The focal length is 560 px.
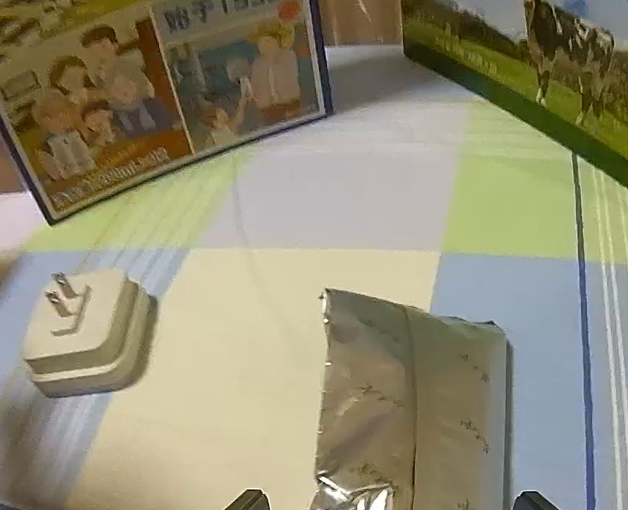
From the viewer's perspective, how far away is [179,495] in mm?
220

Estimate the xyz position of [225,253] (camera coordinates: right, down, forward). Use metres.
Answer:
(-0.051, -0.002, 0.327)

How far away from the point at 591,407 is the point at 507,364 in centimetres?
4.3

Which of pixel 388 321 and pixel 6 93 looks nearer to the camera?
pixel 388 321

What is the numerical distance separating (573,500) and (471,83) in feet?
1.071

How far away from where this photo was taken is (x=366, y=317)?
0.208 m

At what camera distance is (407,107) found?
41.7cm

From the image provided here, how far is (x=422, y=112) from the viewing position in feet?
1.339

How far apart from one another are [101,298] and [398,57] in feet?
1.120

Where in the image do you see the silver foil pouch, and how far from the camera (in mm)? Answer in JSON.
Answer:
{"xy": [414, 440], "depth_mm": 169}

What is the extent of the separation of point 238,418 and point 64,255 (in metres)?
0.195

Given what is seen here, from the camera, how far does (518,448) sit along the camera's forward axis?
0.682 feet

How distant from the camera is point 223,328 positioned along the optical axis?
0.285 m

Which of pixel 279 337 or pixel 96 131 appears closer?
pixel 279 337

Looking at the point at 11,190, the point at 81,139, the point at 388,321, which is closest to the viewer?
the point at 388,321

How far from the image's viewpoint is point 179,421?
0.248 meters

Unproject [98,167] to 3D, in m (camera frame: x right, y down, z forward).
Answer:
(-0.151, -0.066, 0.378)

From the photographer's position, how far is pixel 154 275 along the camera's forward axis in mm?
325
